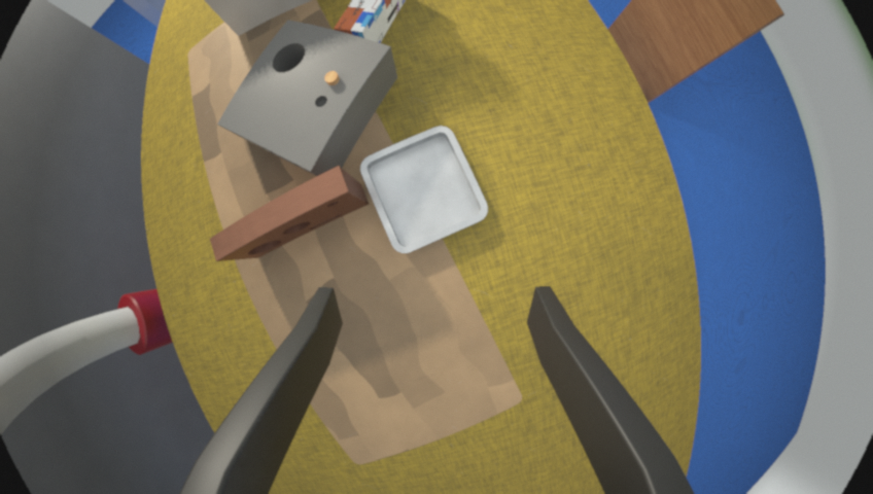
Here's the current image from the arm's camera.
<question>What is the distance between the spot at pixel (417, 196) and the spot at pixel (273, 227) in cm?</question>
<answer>12.8 centimeters.</answer>
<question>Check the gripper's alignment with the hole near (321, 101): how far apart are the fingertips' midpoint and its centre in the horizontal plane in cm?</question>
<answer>17.3 centimeters.</answer>
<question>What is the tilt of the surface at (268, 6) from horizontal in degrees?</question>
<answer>90 degrees.</answer>
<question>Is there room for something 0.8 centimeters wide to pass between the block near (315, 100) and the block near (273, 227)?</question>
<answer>Yes.</answer>
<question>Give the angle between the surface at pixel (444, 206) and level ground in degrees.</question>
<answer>0 degrees.</answer>
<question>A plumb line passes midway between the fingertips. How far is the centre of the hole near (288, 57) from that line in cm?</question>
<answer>24.2 centimeters.</answer>
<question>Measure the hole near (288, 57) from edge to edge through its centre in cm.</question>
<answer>3.5 centimeters.</answer>
